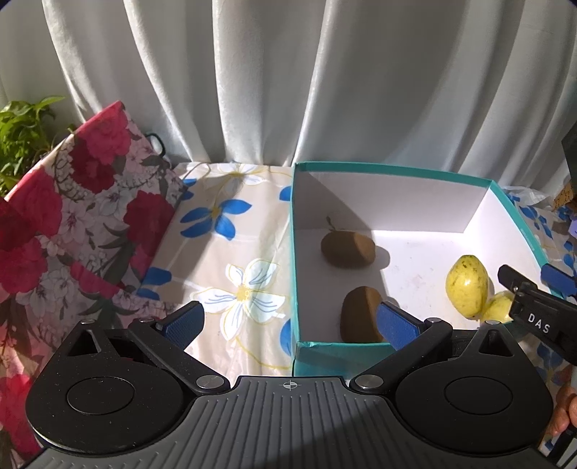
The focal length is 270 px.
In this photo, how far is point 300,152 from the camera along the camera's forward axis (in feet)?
1.457

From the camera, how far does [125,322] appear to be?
26.7 centimetres

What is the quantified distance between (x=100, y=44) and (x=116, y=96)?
115 mm

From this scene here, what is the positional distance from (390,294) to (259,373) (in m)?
0.175

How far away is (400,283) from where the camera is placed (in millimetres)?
311

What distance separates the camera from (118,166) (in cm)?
29.3

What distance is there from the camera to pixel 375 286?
0.309 m

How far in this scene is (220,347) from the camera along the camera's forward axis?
257 millimetres

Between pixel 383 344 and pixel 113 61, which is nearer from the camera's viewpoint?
pixel 383 344

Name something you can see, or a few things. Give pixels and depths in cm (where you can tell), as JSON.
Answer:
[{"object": "green plant", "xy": [21, 133]}, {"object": "red floral bag", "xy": [72, 216], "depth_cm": 23.4}, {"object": "flowered tablecloth", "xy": [230, 252], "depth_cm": 34.2}, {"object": "teal box", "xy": [396, 169], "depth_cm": 29.6}]

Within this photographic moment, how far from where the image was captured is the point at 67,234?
227 millimetres

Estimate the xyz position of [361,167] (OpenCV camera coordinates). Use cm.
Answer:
(8.4, -8.1, 29.6)

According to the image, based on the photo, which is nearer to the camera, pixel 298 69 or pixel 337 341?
pixel 337 341

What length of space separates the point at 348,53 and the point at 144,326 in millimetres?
391

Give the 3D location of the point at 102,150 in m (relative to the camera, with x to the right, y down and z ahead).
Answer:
(-0.235, -0.111, 0.269)

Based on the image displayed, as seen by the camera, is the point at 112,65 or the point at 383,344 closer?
the point at 383,344

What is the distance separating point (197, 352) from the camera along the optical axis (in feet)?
0.827

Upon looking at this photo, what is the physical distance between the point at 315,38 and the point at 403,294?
1.187 ft
